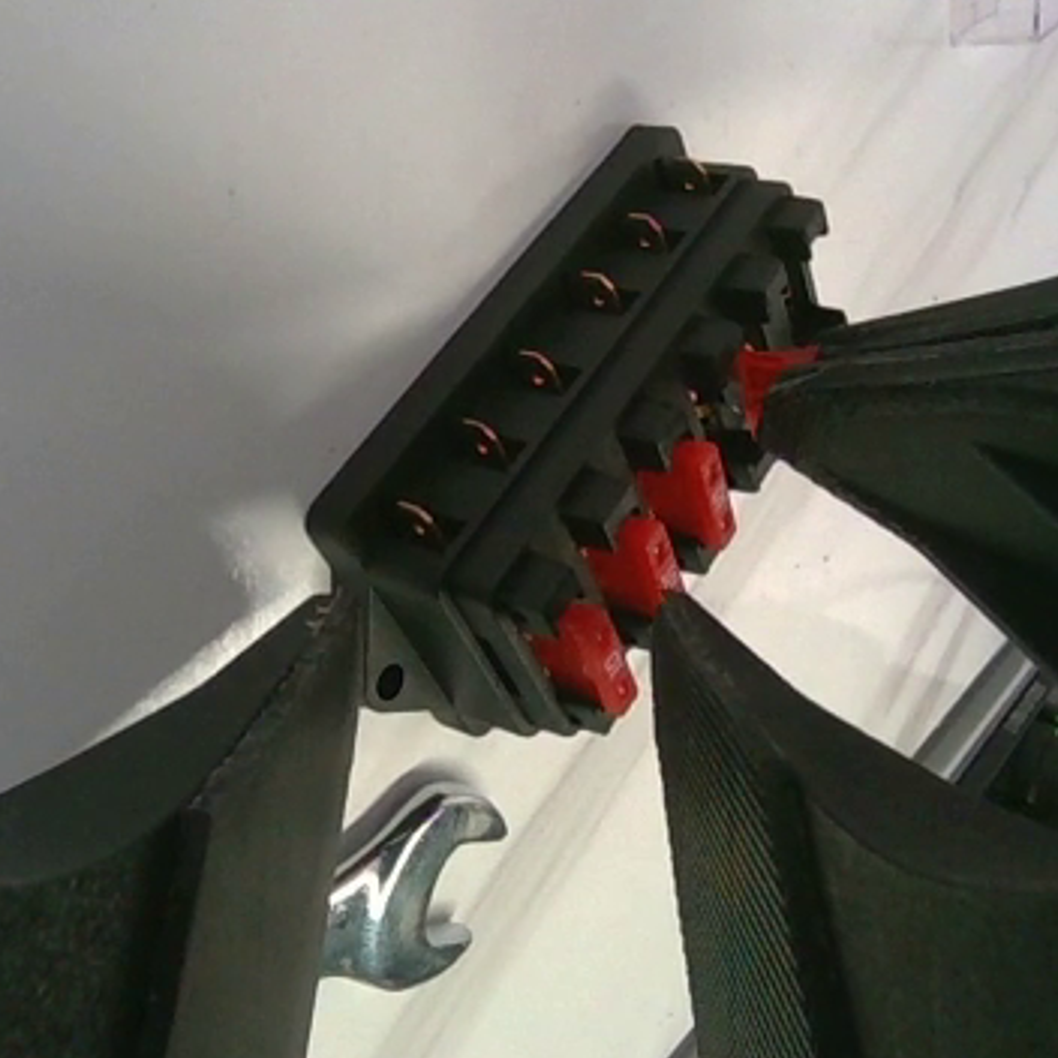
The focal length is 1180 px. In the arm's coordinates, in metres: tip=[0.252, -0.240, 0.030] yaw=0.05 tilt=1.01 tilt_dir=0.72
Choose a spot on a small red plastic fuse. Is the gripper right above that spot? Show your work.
Small red plastic fuse: pixel (635, 572)
Where the gripper would land: (455, 606)
Error right in the image ≈ 0.026 m
Error up in the image ≈ -0.001 m
Image right, in the arm's axes = (cos(yaw), sin(yaw)) = (cos(0.05), sin(0.05)) = (0.999, 0.050)
Image up, in the arm's axes = (-sin(yaw), cos(yaw)) = (-0.050, 0.999)
Move = error right × image right + error up × image up = 0.026 × (0.999, 0.050) + (-0.001) × (-0.050, 0.999) = (0.026, 0.000) m
Target = tip + move = (0.252, -0.240) + (0.026, 0.000) = (0.278, -0.240) m
Length of the move = √(0.026² + 0.000²) = 0.026 m
Lined up (within 0.02 m)? 0.026 ≥ 0.02, so no
